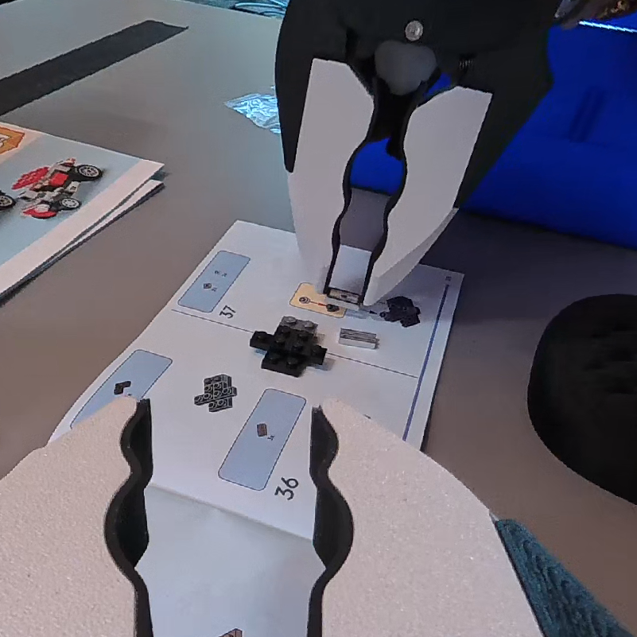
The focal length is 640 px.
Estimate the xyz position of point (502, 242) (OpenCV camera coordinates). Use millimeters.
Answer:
(100, -36, 397)

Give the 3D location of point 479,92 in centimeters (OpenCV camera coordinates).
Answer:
(5.5, -7.5, 26.2)

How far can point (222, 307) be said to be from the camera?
0.303 m

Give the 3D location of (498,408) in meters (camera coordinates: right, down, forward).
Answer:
(0.072, 0.040, 0.272)

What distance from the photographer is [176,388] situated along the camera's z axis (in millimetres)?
250

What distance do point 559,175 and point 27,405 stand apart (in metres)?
0.305

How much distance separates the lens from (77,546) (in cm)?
8.0

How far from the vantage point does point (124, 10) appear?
712 mm

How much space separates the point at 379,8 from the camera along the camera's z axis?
0.828ft

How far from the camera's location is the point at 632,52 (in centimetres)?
35.2

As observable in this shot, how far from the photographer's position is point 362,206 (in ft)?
1.369

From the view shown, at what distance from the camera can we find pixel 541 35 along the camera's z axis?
10.07 inches

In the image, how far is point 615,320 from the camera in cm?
30.5
